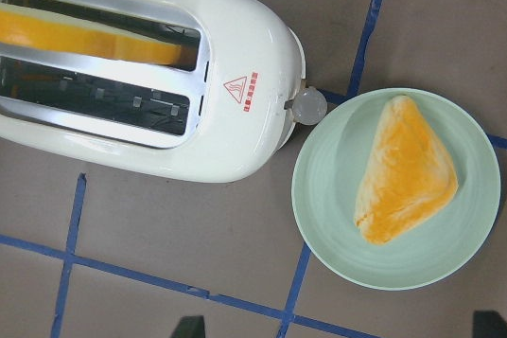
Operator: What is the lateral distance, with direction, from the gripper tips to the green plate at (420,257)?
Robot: 10.6 cm to the right
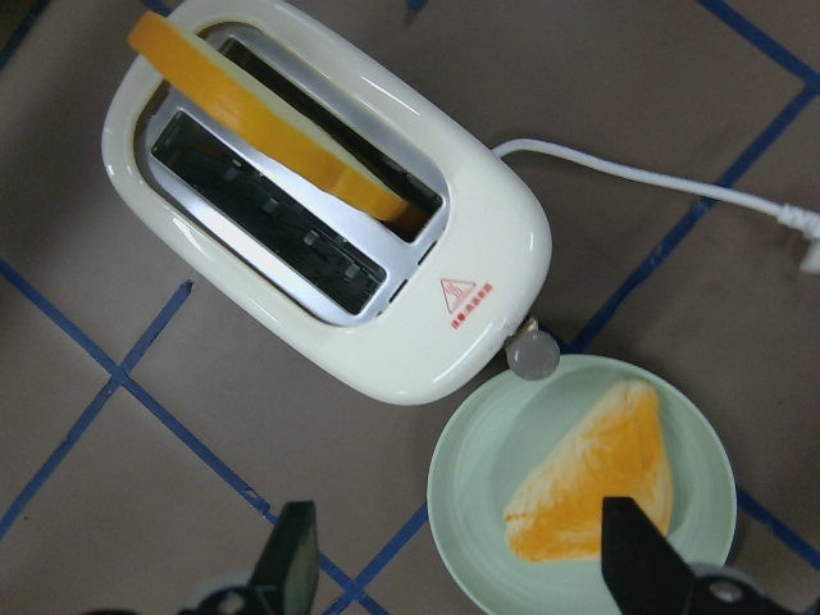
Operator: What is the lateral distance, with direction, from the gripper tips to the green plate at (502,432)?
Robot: 5.0 cm to the right
